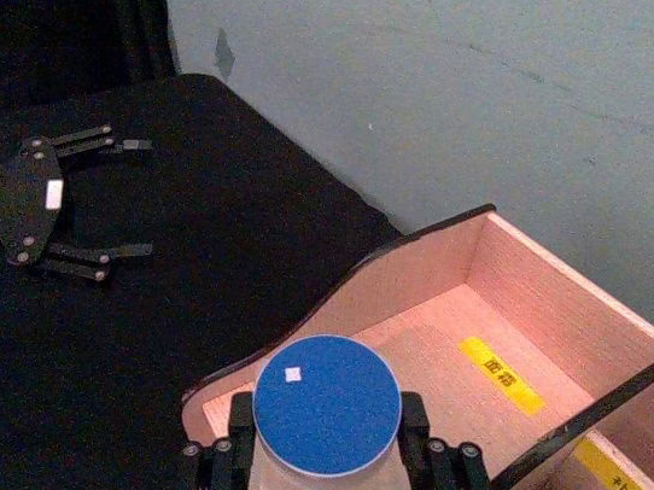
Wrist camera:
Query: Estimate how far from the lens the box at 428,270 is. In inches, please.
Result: approximately 10.5 in
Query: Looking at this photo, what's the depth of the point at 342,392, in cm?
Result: approximately 14.8 cm
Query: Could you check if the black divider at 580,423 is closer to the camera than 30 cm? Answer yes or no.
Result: yes
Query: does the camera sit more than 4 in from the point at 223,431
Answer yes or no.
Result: yes
